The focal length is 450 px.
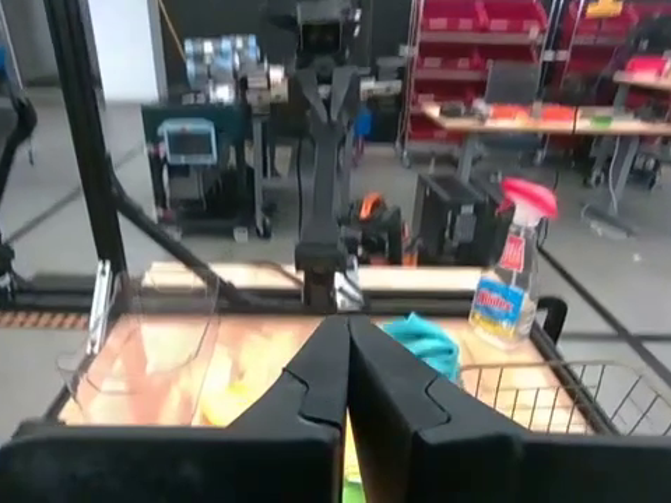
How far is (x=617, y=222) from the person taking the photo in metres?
3.360

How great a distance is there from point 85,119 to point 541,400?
2.563 ft

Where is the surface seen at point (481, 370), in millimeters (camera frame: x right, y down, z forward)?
(223, 184, 709)

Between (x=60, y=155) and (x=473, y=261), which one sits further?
(x=60, y=155)

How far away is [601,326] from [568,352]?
327 mm

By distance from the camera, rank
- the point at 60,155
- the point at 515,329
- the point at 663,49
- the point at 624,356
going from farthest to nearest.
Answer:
1. the point at 60,155
2. the point at 663,49
3. the point at 624,356
4. the point at 515,329

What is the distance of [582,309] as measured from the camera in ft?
8.018

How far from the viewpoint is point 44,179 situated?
3.850 m

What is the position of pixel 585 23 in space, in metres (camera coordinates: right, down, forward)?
(2.024, -1.861, 3.806)

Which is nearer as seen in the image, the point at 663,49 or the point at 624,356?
the point at 624,356

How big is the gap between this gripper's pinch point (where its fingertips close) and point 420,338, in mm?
591

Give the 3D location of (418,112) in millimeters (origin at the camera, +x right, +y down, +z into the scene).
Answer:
(720, -1217, 4019)

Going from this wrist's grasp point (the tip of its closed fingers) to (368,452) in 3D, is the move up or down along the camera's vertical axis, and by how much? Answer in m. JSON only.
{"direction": "down", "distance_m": 0.018}

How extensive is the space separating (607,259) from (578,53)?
1982 millimetres

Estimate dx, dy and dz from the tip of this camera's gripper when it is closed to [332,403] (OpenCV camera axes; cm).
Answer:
(-0.4, 0.2, -4.5)

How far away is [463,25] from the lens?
373.9cm

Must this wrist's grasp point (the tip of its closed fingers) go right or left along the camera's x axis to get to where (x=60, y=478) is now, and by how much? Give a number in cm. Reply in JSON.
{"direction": "left", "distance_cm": 2.5}

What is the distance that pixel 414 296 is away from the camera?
33.93 inches

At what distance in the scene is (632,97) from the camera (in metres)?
3.543

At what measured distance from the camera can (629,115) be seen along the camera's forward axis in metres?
3.211

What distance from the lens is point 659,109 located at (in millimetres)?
3197

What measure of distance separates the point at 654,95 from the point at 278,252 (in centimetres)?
291.1

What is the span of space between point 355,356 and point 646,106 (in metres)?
3.971

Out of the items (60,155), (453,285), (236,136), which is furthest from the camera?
(60,155)

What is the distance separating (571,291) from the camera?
2.593m

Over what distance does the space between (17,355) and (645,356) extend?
9.182 feet

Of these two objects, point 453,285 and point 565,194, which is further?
point 565,194
